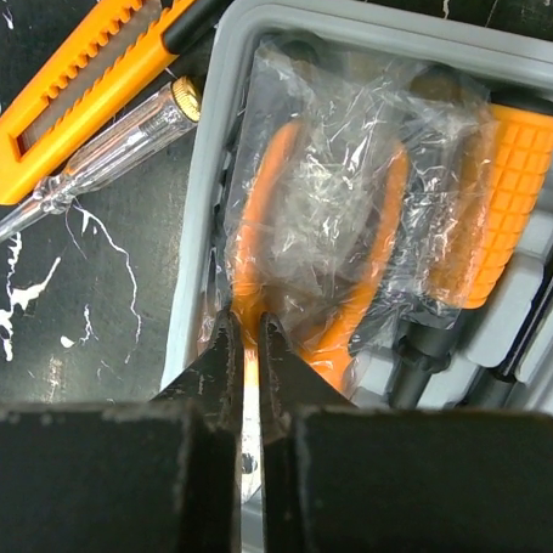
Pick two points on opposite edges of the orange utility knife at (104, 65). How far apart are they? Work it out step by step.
Actual span ≈ 2.4 cm
Edges: (73, 33), (133, 96)
Span in the image = √((133 − 73)² + (96 − 33)²) = 87 px
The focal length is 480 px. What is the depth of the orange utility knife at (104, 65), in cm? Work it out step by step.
Depth = focal length × actual span ÷ span in the image = 480 × 2.4 ÷ 87 = 13.2 cm
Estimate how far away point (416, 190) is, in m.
0.113
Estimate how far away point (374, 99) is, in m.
0.109
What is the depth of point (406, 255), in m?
0.119
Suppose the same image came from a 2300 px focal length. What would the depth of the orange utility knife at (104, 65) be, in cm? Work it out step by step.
Depth = focal length × actual span ÷ span in the image = 2300 × 2.4 ÷ 87 = 63.4 cm
